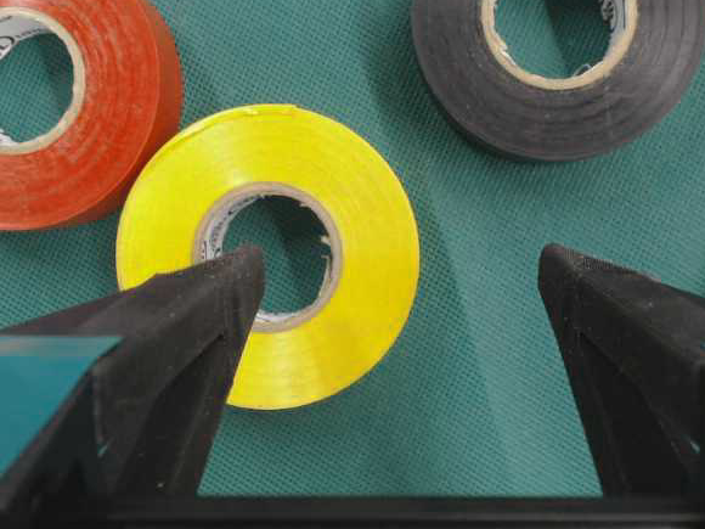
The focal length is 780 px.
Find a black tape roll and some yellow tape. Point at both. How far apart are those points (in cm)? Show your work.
Black tape roll: pixel (530, 117), depth ≈ 18.8 cm
Yellow tape: pixel (241, 155), depth ≈ 19.0 cm
Difference across the image ≈ 7.0 cm
Depth difference = 19.0 - 18.8 = 0.2 cm
Straight-line distance = sqrt(difference across the image^2 + depth difference^2) = sqrt(7.0^2 + 0.2^2) = 7.0 cm
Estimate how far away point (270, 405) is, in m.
0.191
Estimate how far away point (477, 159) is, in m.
0.207
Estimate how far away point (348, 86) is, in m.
0.209
